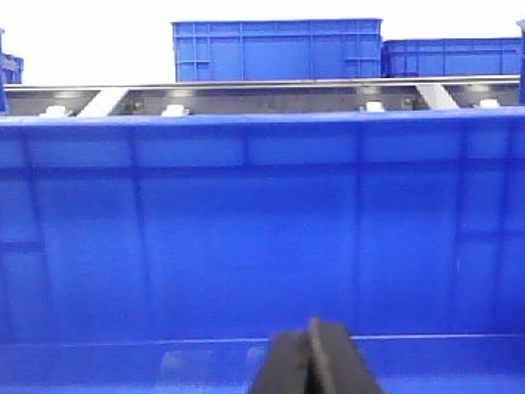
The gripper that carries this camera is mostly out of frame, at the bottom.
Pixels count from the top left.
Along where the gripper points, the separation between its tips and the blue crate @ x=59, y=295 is 32.9 cm.
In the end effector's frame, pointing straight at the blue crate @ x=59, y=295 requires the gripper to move down.
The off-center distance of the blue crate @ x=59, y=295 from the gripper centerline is 16.3 cm left.
